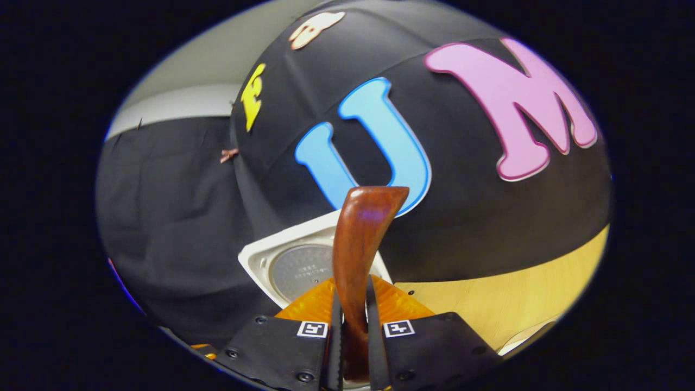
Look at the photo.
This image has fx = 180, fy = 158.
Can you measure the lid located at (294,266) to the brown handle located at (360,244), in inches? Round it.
8
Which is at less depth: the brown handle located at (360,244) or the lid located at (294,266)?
brown handle
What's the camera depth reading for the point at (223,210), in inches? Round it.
26
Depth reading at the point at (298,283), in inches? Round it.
9
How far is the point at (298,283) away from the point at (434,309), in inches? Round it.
16
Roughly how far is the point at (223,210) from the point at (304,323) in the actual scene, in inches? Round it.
32
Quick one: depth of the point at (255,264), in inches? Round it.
9
